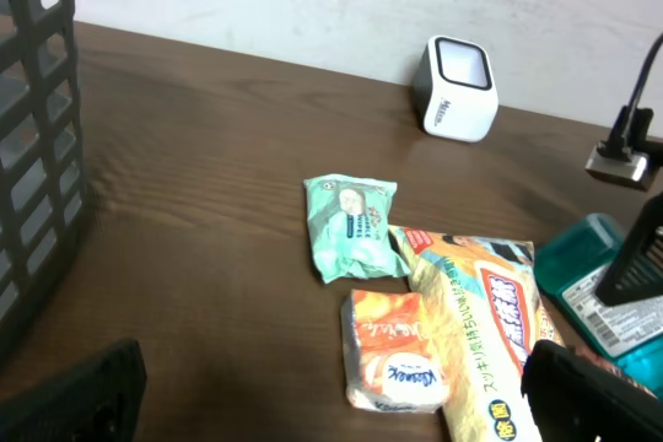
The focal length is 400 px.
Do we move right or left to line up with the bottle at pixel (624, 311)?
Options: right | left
right
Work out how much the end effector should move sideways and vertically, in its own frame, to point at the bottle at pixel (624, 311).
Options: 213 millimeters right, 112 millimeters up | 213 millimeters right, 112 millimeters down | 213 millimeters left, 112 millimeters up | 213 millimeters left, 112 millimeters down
213 millimeters right, 112 millimeters down
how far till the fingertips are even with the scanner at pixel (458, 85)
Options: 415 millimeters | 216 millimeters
415 millimeters
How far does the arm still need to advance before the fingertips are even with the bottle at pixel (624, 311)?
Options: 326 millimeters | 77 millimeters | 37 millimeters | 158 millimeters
158 millimeters
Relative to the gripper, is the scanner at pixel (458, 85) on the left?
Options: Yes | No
No
